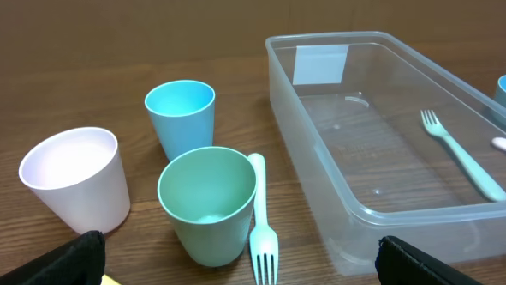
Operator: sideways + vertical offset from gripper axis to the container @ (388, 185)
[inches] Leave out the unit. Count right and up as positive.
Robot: (6.5, -4.1)
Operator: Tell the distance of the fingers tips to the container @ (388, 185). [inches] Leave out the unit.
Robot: 10.8
